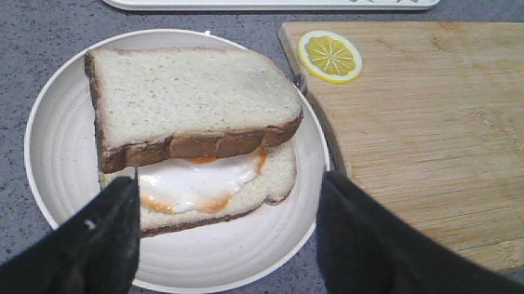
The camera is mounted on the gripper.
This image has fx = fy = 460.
Q: How far off is the sandwich from whoever took this picture?
A: 11.1 inches
Q: Longest side of the top bread slice at (168,102) — how long?
A: 5.5 inches
Q: i need the depth for the top bread slice at (168,102)
A: 11.3 inches
